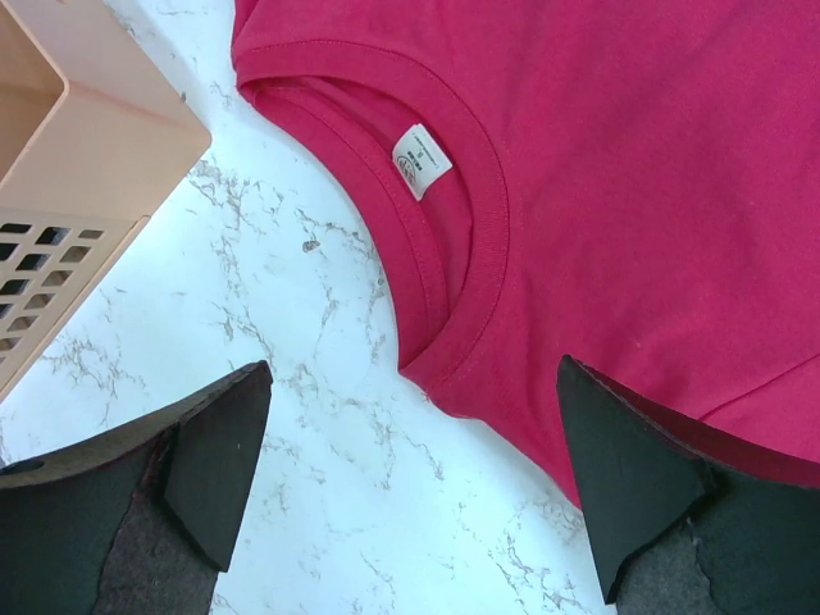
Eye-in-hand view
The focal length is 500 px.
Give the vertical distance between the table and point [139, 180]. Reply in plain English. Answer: Point [139, 180] is 1.0 inches above the table.
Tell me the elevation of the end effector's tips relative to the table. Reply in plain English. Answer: The tool tip's height over the table is 4.2 inches.
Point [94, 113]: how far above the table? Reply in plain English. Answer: Measured up from the table, point [94, 113] is at 2.9 inches.
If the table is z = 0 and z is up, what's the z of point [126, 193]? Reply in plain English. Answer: Point [126, 193] is 1.1 inches above the table.
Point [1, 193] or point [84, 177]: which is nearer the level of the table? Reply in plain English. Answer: The one that's lower is point [84, 177].
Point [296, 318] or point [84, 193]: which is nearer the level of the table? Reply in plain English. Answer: Of point [296, 318] and point [84, 193], point [296, 318] is lower.
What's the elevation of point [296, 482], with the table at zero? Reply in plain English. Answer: Measured up from the table, point [296, 482] is at 0.0 inches.
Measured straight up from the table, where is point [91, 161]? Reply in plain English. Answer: Relative to the table, the height of point [91, 161] is 2.3 inches.
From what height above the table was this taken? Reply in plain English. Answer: The lens's height over the table is 9.8 inches.
